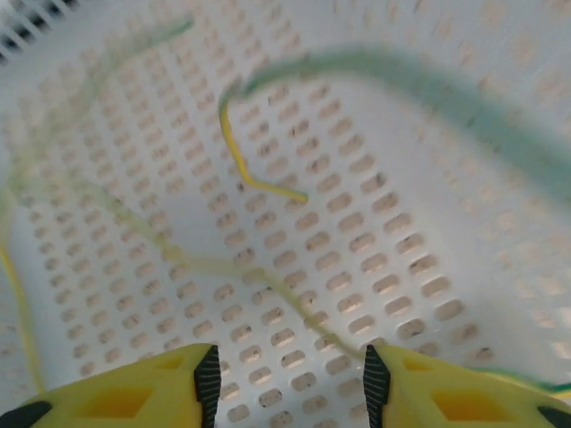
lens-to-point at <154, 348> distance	17.4 cm
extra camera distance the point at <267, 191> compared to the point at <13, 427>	11.3 cm
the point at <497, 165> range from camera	15.1 cm
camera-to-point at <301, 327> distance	15.7 cm
